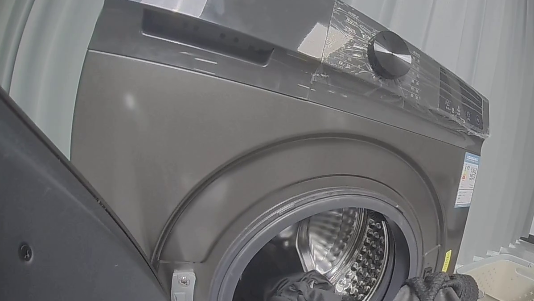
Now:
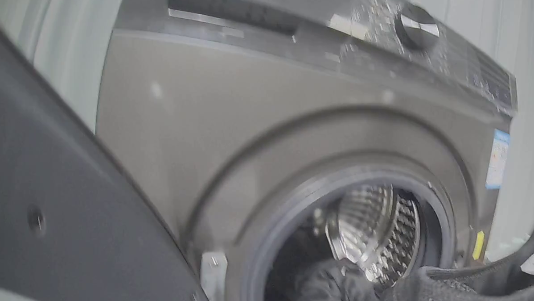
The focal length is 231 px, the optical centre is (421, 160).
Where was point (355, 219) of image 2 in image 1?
[326, 232]
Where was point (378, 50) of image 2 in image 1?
[349, 77]
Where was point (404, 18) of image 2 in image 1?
[377, 46]
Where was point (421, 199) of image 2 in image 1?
[390, 220]
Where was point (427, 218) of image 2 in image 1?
[395, 237]
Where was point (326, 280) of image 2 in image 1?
[294, 294]
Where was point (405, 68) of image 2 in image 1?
[376, 95]
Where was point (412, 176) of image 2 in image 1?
[380, 198]
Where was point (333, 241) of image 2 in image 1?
[303, 253]
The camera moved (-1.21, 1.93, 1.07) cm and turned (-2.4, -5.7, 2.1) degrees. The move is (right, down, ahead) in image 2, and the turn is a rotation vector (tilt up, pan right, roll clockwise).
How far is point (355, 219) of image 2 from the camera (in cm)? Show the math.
In image 1: (326, 232)
Lens distortion: too large to triangulate
Estimated depth ≈ 57.8 cm
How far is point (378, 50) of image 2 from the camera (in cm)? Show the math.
In image 1: (349, 77)
Lens distortion: too large to triangulate
Estimated depth ≈ 23.6 cm
